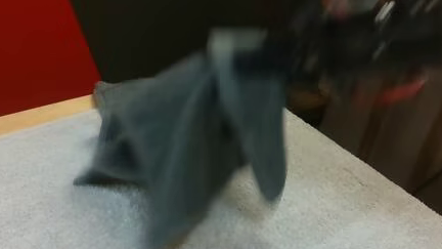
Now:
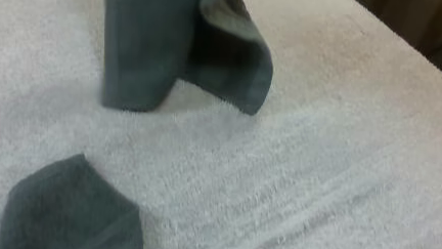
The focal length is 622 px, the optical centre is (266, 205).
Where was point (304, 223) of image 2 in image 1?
out of view
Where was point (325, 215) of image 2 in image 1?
out of view
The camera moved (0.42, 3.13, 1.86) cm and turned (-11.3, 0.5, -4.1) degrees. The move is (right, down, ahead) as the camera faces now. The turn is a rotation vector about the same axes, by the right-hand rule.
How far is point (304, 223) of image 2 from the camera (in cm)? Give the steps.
Match in image 1: out of view, so can't triangulate
Depth by eye ≈ 46.2 cm
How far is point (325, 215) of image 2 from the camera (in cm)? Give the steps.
Match in image 1: out of view, so can't triangulate
Depth by eye ≈ 47.4 cm
